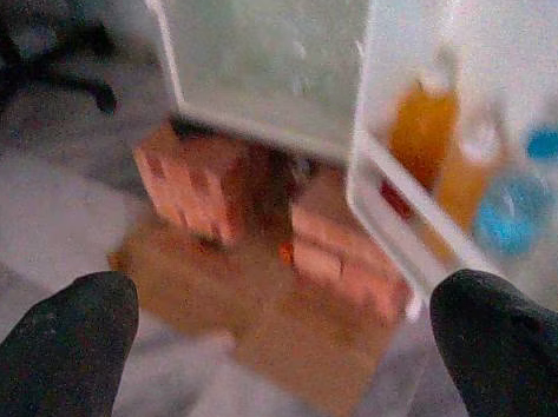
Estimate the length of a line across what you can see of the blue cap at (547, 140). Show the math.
Actual span ≈ 2.9 cm
Endpoints: (547, 125), (547, 160)
Span in pixels = 160 - 125 = 35 px
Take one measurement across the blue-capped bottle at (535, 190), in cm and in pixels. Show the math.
Actual span ≈ 5.7 cm
Endpoints: (499, 173), (556, 201)
Span in pixels = √((556 - 499)² + (201 - 173)²) = 64 px
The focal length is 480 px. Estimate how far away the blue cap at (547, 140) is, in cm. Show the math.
Distance = focal length · actual span / span in pixels = 480 · 2.9 / 35 = 39.8 cm
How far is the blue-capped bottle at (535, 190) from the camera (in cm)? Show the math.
Distance = focal length · actual span / span in pixels = 480 · 5.7 / 64 = 42.8 cm
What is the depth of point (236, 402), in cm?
82.6
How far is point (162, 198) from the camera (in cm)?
100.5
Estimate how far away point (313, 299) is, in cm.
92.6
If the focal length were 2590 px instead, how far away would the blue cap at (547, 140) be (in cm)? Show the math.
Distance = focal length · actual span / span in pixels = 2590 · 2.9 / 35 = 214.6 cm
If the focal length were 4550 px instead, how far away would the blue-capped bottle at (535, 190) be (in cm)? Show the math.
Distance = focal length · actual span / span in pixels = 4550 · 5.7 / 64 = 405.2 cm
